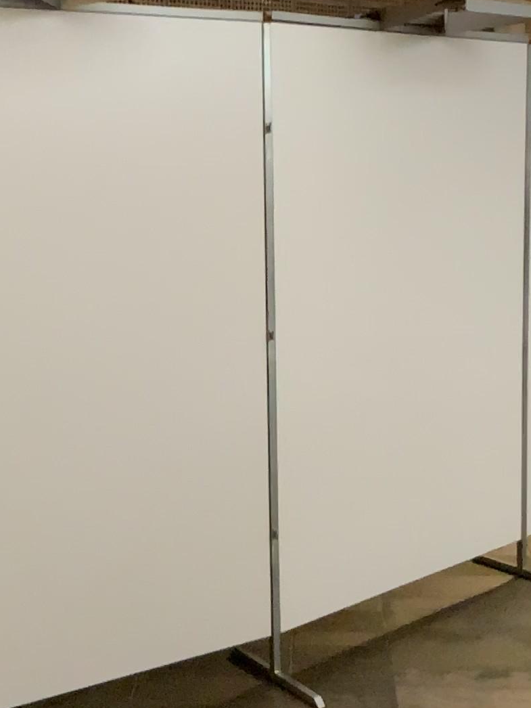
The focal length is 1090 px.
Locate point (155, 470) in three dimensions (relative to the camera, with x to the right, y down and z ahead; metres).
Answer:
(-0.31, 0.32, 3.03)

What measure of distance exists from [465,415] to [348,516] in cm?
62

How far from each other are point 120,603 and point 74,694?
333mm

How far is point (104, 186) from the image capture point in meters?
2.82

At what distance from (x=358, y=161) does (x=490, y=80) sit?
28.3 inches

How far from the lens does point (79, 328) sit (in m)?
2.85

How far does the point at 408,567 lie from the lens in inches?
146

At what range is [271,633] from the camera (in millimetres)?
3340

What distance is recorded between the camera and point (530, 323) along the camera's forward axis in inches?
157

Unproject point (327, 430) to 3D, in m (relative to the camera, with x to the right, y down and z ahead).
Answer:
(0.19, 0.23, 3.36)

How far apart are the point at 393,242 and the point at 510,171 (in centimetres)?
66

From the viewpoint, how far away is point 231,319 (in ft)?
10.2

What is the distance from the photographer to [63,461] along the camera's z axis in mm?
2878

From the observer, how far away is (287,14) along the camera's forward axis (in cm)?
318

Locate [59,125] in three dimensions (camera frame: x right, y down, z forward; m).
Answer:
(-0.53, -0.58, 2.73)

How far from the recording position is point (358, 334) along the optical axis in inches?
134
